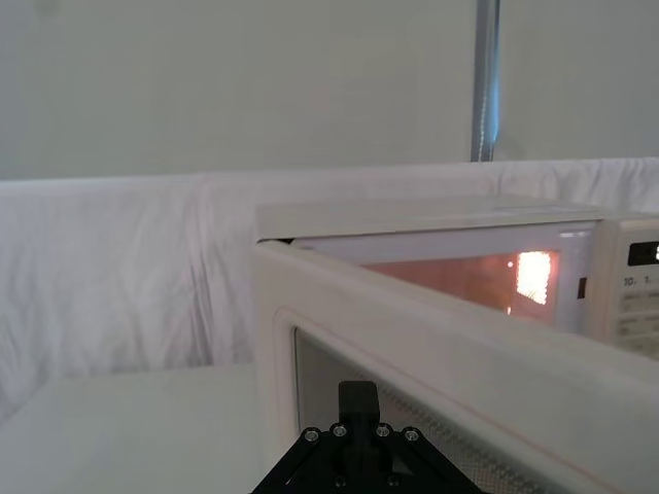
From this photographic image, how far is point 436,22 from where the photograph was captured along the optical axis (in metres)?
0.914

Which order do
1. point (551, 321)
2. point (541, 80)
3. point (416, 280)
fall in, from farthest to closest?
1. point (541, 80)
2. point (551, 321)
3. point (416, 280)

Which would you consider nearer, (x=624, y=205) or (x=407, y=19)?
(x=624, y=205)

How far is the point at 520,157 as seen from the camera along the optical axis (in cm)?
101.4

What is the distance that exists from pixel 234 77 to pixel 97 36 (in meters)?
0.273

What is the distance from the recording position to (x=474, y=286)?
38.8 cm

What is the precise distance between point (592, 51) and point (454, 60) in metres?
0.350

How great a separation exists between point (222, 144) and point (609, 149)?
38.05 inches

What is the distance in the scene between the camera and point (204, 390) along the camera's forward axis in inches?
23.44

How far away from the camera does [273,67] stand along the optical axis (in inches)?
34.75

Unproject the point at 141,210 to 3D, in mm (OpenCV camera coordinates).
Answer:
(-316, -61, 673)

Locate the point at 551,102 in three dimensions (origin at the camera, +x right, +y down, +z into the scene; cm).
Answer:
(53.6, -35.6, 99.1)

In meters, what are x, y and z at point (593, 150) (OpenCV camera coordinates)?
(0.670, -0.249, 1.038)

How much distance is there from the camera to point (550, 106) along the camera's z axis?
99.3cm

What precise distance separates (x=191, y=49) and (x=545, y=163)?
2.441 ft

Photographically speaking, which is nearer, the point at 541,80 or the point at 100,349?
the point at 100,349

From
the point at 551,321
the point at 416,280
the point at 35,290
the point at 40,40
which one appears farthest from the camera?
the point at 40,40

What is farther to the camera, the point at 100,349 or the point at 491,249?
the point at 100,349

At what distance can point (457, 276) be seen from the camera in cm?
38.1

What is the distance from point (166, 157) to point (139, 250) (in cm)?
28.2

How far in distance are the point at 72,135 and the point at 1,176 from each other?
168 millimetres

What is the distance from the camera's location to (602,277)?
0.406 meters

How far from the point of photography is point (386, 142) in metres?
0.953
